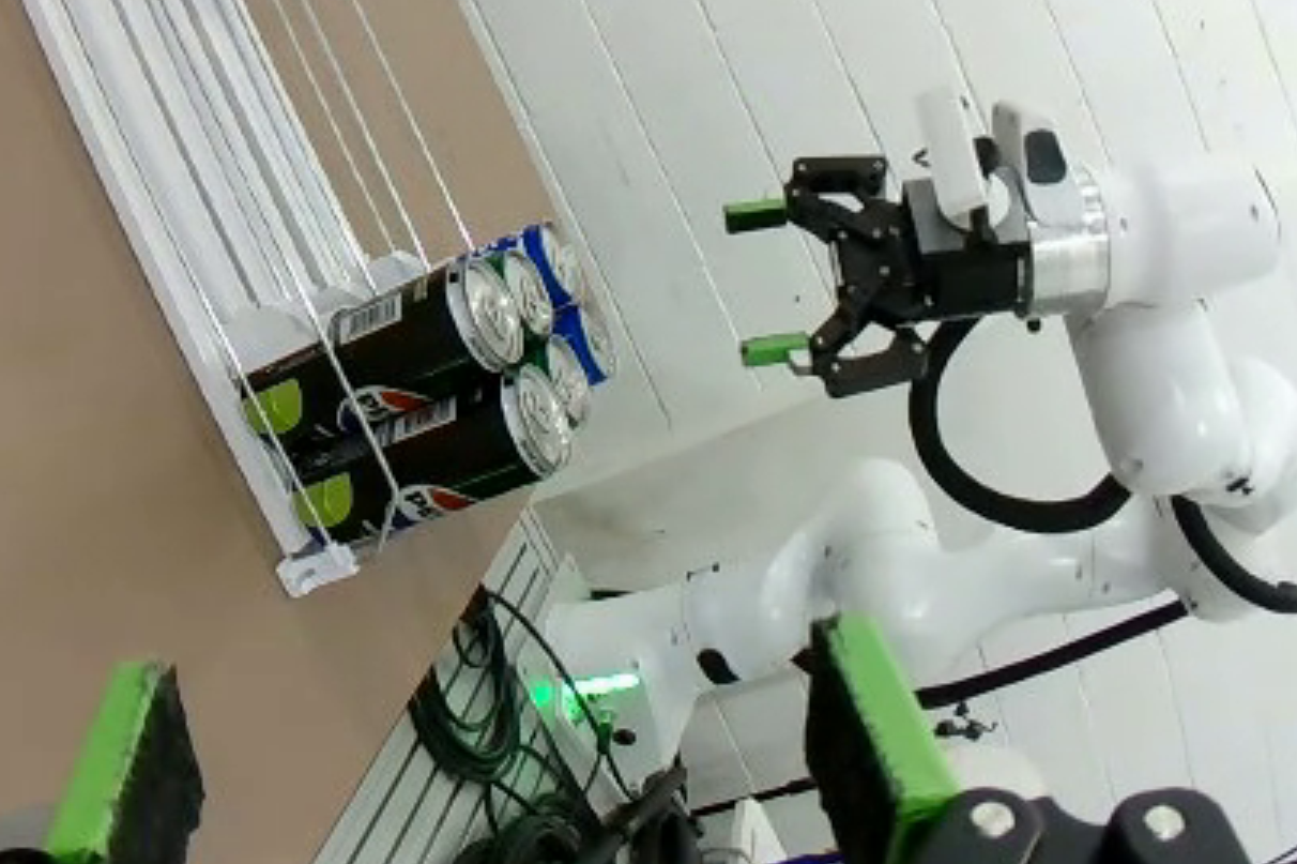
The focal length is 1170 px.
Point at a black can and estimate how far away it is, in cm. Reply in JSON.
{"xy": [489, 441], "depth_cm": 52.9}
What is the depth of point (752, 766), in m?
2.399
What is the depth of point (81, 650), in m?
0.421
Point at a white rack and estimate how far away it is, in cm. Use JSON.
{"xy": [248, 242], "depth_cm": 63.0}
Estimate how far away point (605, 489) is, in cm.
236.6
